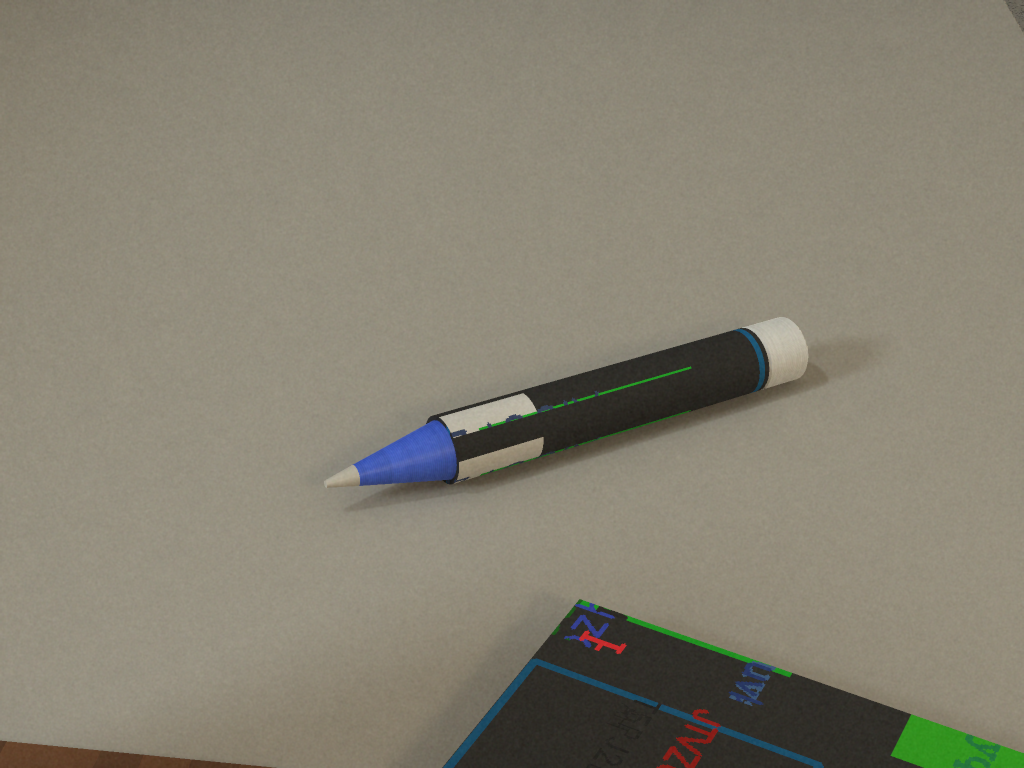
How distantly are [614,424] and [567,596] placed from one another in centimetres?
6.5

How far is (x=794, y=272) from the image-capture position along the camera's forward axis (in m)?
0.552

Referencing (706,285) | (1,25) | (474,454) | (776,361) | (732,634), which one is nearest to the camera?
(732,634)

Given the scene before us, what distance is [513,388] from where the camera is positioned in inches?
19.19

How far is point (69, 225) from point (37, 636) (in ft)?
0.687

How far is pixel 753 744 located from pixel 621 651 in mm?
37

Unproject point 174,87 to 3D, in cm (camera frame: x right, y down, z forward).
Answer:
(-12.9, -11.3, 67.0)

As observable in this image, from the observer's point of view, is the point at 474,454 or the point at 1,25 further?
the point at 1,25

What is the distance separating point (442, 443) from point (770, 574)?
0.087 m

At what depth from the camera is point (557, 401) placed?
0.450m

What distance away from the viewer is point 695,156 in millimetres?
627

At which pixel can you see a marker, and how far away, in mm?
(586,407), 452 mm

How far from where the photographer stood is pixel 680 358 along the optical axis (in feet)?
1.538

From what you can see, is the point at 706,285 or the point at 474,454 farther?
the point at 706,285

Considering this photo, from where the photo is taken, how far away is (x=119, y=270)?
0.541 metres

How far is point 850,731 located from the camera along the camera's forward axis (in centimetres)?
35.3

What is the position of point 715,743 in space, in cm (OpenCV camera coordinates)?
(4.1, 7.2, 34.9)

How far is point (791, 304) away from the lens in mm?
534
